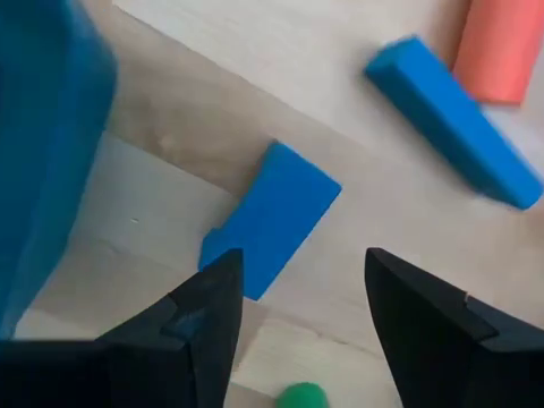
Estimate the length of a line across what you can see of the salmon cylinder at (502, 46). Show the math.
Physical size ≈ 2.9 cm
Edges: (462, 35), (537, 56)
Size in pixels = sqrt((537 - 462)^2 + (56 - 35)^2) = 78 px
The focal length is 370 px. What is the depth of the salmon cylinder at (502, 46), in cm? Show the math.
Depth = focal length * physical size / size in pixels = 370 * 2.9 / 78 = 13.8 cm
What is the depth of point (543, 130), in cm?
18.1
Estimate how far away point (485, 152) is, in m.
0.151
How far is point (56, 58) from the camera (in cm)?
14.8
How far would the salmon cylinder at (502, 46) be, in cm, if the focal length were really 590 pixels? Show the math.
Depth = focal length * physical size / size in pixels = 590 * 2.9 / 78 = 21.9 cm
